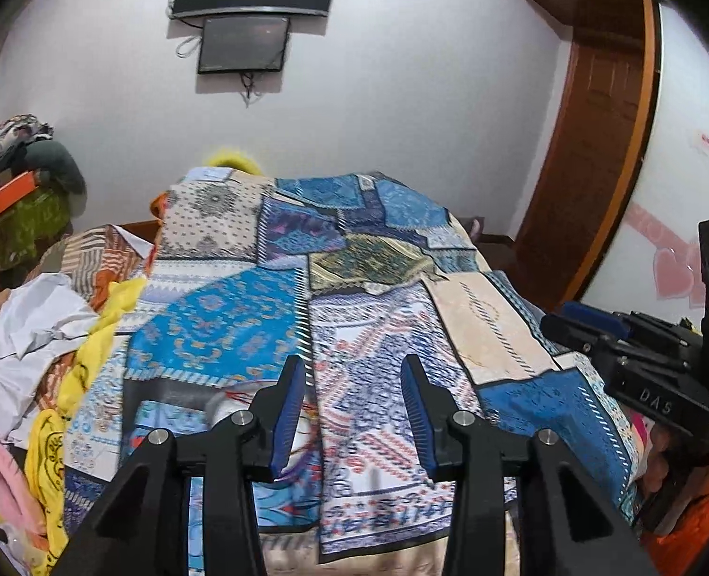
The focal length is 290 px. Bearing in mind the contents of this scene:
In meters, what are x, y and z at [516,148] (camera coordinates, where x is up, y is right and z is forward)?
(1.011, 1.171, 1.683)

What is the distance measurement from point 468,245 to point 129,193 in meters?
1.604

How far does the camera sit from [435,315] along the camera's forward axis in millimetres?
360

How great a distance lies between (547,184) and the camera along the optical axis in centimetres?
170.0

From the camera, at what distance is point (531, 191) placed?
1.884 metres

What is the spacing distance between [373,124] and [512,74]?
1.074m

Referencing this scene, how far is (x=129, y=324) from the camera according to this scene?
352 millimetres

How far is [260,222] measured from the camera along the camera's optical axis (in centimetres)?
61.9

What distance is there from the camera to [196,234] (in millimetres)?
532

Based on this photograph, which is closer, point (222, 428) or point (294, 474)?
point (222, 428)

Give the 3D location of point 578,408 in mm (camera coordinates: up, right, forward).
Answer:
(-143, 268, 248)

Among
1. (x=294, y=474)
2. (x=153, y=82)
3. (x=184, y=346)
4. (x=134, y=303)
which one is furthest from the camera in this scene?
(x=153, y=82)

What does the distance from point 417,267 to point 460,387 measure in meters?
0.263

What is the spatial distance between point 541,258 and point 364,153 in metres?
1.444

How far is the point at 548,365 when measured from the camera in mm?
318

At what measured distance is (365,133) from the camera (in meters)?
1.394

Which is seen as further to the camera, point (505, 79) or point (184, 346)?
point (505, 79)

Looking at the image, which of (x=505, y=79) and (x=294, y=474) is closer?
(x=294, y=474)

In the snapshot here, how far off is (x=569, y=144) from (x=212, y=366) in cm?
228.2

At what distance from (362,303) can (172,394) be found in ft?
0.878

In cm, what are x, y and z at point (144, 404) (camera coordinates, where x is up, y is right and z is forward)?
(-11.8, -21.4, 22.0)

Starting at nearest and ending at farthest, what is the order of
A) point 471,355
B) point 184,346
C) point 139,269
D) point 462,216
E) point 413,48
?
point 184,346 → point 471,355 → point 139,269 → point 413,48 → point 462,216

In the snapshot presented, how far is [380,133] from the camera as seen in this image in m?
1.412
